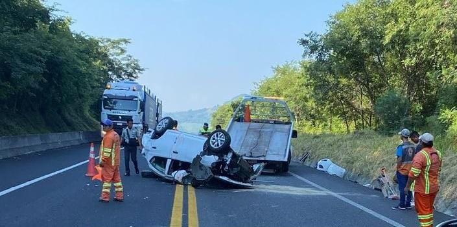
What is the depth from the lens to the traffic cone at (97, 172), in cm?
1071.1
